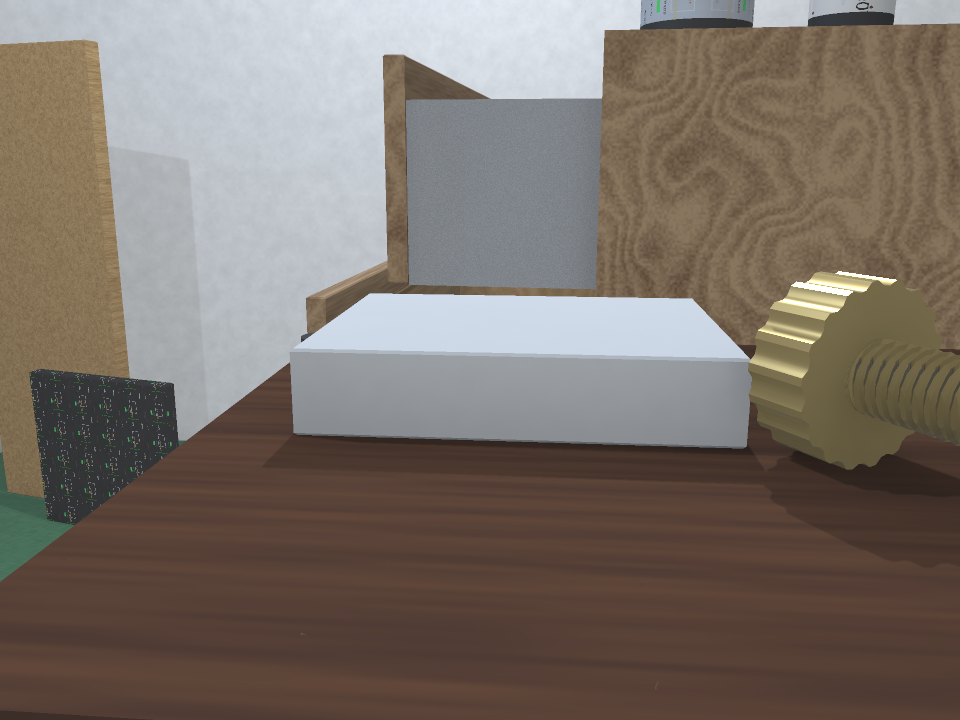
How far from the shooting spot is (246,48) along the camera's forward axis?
3.390 metres

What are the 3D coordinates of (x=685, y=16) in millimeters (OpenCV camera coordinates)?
(156, -260, 644)

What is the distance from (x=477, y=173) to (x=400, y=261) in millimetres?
67

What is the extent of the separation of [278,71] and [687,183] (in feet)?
10.754

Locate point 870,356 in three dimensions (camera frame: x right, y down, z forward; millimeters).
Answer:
(93, -1, 203)

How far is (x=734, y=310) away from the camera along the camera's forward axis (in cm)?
45.8

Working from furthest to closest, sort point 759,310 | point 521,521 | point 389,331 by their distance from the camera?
point 759,310
point 389,331
point 521,521

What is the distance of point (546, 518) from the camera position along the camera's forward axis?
18.4 cm

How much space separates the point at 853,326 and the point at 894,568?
0.063 metres

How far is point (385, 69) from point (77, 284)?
2.714 m

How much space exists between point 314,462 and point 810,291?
5.17 inches

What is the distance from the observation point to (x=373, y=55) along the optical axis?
3.390 m

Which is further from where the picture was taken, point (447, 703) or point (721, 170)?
point (721, 170)

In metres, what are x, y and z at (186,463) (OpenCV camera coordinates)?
(-0.075, 0.026, 0.217)

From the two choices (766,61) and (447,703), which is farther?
(766,61)

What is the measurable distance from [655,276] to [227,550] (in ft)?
1.101

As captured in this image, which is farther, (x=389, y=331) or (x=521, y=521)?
(x=389, y=331)

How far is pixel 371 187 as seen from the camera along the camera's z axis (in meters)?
3.509

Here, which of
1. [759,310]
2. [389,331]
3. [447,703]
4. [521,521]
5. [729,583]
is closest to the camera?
[447,703]

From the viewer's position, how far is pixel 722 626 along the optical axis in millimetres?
142

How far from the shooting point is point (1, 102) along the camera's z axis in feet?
9.151

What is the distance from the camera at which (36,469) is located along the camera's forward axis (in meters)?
3.100

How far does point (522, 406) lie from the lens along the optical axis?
0.757 ft
